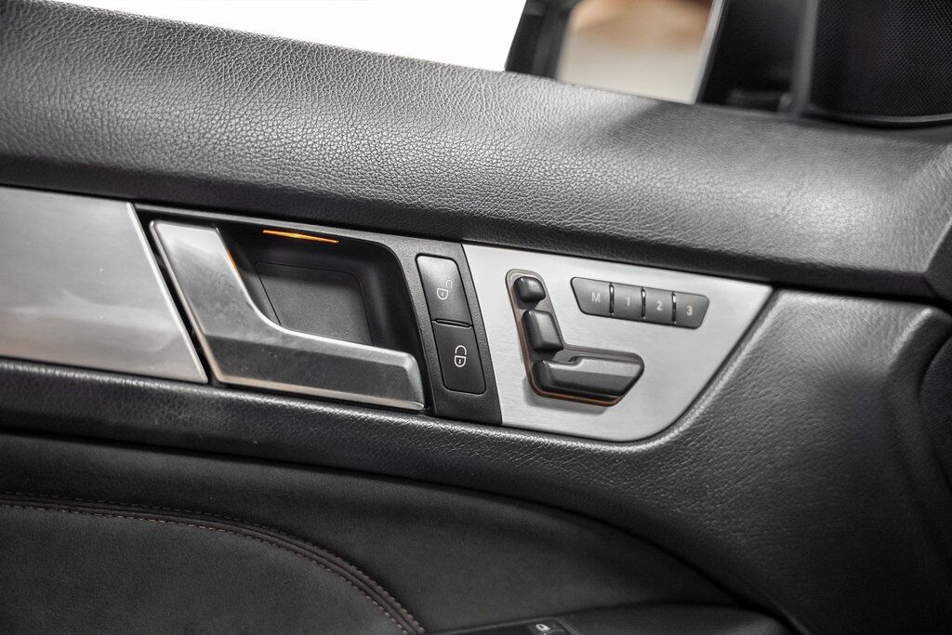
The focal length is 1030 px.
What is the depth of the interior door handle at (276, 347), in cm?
47.1
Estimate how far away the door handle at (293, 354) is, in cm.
47.1
